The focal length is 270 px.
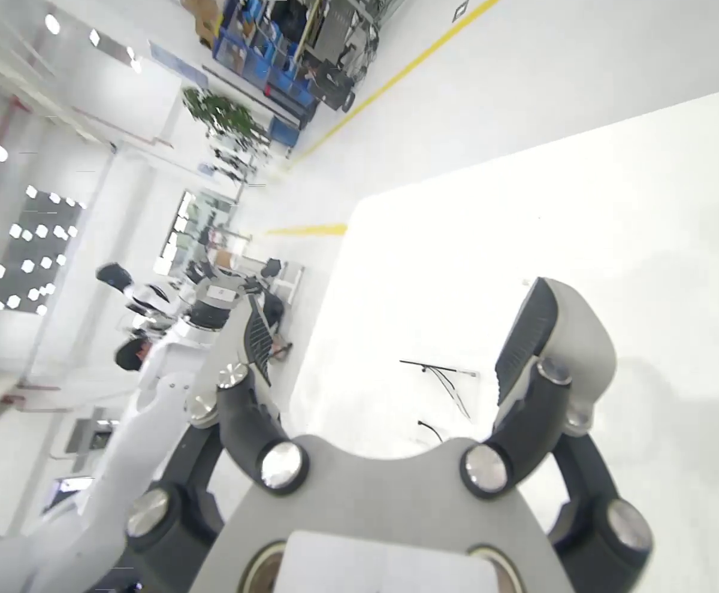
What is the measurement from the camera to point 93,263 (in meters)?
5.094

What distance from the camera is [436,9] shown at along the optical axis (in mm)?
2046

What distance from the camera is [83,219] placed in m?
5.017

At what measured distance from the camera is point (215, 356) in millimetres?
97

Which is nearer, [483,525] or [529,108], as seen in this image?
[483,525]

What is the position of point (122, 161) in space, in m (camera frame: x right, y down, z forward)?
(-4.187, -2.452, 5.101)

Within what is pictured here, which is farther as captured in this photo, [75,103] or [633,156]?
[75,103]

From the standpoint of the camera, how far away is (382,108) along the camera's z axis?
242.9 cm

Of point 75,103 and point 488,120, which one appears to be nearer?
point 488,120

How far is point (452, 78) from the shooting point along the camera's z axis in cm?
161.3

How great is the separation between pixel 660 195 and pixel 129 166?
6.998 meters

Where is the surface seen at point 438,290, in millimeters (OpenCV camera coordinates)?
(120, -10, 390)

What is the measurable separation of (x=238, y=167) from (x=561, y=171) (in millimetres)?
6382

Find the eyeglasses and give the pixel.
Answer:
[438, 371]

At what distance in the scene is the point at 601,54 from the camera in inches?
33.84

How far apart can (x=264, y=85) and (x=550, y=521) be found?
18.607ft

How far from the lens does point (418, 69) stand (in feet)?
6.701

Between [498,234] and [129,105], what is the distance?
7.053 meters
